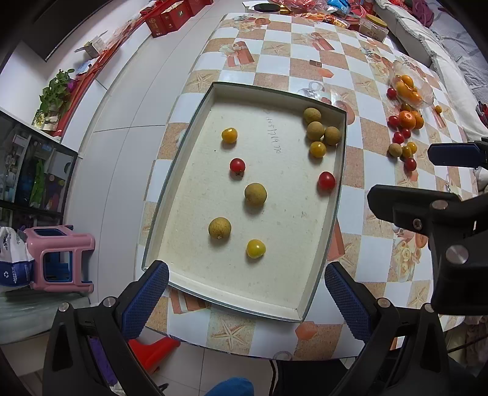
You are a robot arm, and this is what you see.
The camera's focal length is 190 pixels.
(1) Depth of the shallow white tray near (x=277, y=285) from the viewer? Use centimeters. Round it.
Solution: approx. 22 centimeters
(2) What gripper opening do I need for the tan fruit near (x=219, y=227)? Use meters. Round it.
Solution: approx. 0.03 meters
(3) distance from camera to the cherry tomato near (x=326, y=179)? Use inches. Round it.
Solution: approx. 9 inches
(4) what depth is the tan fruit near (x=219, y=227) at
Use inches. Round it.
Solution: approx. 8 inches
